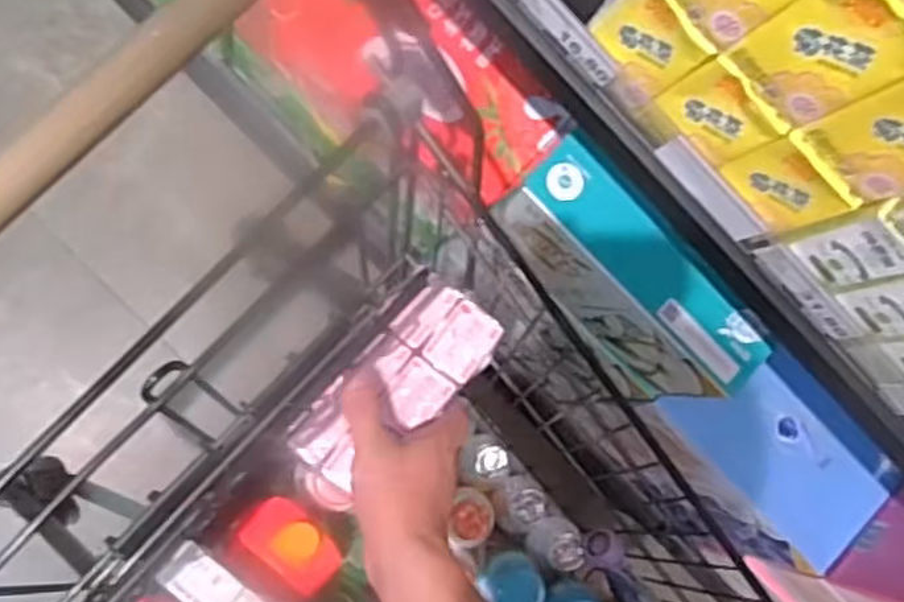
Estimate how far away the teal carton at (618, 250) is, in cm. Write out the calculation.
Endpoints: (526, 177), (727, 394)
Actual span ~ 28.0 cm
Span in the image = sqrt((727 - 526)**2 + (394 - 177)**2) = 296 px
Focal length ~ 870 px
Depth = focal length * actual span / span in the image = 870 * 28.0 / 296 = 82.3 cm
